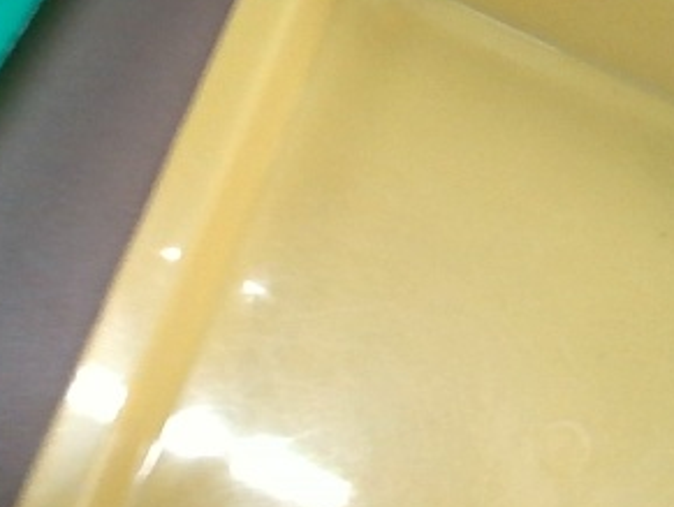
The surface at (399, 302) sits 256 millimeters from the camera.
The range from the camera to the surface at (17, 434) is 225 millimeters.
The range from the camera to the surface at (563, 452) is 257 millimeters.
A string stretched from the surface at (563, 452) to the surface at (399, 302) would measure 64 millimeters.
